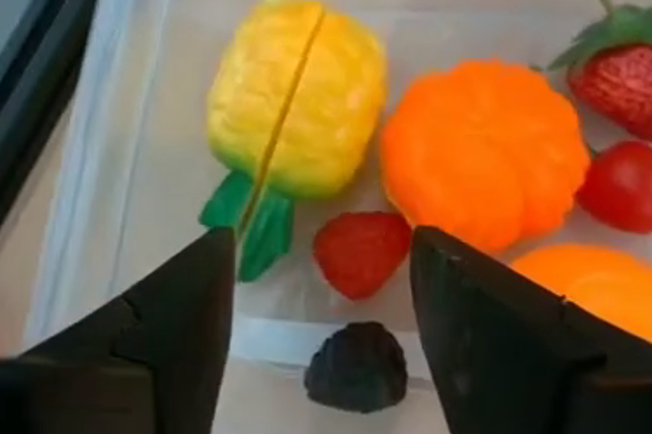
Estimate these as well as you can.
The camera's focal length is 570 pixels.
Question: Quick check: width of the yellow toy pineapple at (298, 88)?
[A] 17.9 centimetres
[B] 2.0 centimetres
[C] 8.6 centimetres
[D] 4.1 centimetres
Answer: [D] 4.1 centimetres

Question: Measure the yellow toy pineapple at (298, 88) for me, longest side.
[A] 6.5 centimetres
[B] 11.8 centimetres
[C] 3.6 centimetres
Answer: [A] 6.5 centimetres

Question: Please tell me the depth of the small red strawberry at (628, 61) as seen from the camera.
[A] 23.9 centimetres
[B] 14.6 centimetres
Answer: [B] 14.6 centimetres

